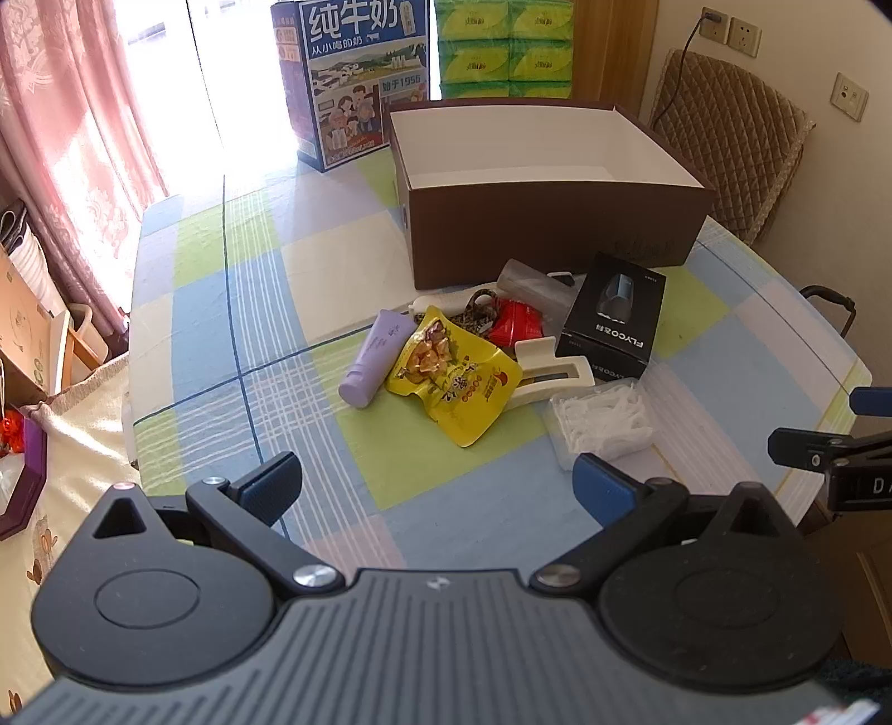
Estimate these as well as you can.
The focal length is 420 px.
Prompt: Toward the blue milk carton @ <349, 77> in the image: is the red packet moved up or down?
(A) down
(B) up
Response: (B) up

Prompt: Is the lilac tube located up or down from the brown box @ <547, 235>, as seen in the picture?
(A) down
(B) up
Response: (A) down

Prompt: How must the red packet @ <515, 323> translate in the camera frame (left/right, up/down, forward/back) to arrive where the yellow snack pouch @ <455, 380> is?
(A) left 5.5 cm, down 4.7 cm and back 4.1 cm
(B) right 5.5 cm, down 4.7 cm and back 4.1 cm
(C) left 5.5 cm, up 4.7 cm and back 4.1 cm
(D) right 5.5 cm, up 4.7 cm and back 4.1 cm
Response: (A) left 5.5 cm, down 4.7 cm and back 4.1 cm

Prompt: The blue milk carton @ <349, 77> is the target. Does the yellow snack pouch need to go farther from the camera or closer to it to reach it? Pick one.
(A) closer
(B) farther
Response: (B) farther

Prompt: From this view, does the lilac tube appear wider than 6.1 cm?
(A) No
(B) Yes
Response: (A) No

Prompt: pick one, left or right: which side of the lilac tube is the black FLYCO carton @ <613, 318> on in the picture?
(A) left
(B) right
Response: (B) right

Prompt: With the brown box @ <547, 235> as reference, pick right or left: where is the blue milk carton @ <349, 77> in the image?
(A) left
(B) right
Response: (A) left

